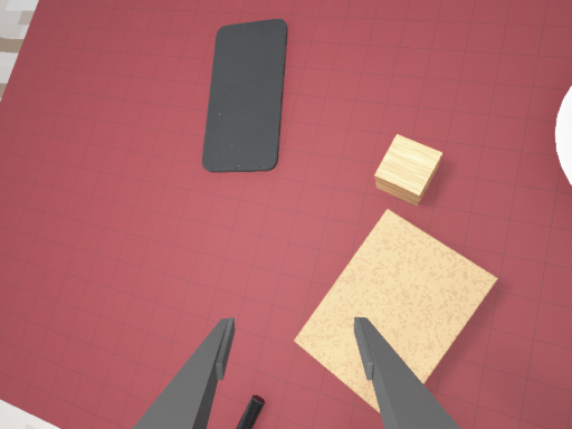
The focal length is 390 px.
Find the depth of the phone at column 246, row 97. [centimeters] Maybe 37.3 centimeters.
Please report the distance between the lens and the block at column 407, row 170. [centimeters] The camera is 29.0 centimeters from the block at column 407, row 170.
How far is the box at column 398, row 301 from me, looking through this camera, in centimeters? Approximately 27.1 centimeters.
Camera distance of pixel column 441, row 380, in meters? I'd say 0.287 meters.
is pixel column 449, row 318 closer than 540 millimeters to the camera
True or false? True.
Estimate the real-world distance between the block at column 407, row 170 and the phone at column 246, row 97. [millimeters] ~172 millimeters
